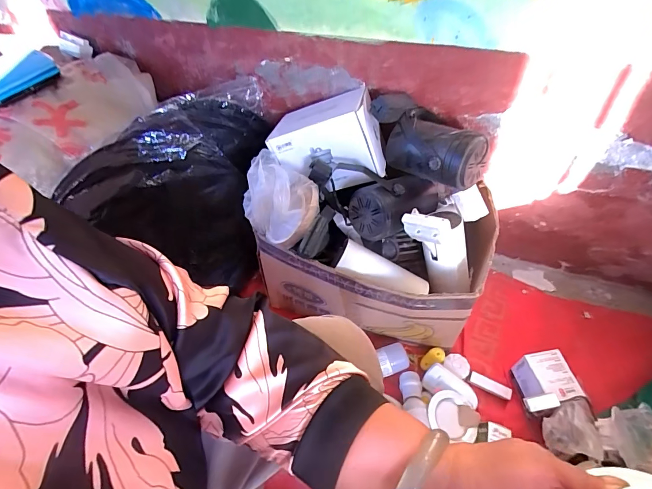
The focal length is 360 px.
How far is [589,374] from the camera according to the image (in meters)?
0.760

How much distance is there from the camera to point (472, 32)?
563mm

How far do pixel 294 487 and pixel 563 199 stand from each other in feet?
2.548

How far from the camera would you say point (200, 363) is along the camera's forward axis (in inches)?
10.19

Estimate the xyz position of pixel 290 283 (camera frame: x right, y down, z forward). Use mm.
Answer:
(-77, 85, 778)

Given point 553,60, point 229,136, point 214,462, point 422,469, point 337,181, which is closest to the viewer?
point 422,469

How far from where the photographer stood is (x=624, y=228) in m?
0.754

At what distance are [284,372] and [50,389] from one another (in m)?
0.147

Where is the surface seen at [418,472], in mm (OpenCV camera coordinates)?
(60, 148, 235)

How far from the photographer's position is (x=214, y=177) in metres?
0.804

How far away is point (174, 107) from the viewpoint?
2.422ft

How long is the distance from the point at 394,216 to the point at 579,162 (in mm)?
373

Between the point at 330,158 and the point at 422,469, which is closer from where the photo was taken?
the point at 422,469

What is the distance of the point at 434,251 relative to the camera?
667 mm

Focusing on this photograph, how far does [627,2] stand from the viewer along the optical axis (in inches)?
19.07

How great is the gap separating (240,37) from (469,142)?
51.3 cm

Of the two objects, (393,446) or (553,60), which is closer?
(393,446)

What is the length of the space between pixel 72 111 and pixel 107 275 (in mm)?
809

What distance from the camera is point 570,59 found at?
0.555 metres

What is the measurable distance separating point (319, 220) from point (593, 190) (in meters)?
0.546

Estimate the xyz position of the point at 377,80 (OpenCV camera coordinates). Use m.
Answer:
(0.098, -0.310, 0.685)

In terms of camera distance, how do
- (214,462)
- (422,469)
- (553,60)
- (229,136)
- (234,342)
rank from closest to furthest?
(422,469) < (234,342) < (214,462) < (553,60) < (229,136)

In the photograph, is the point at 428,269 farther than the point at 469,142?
Yes
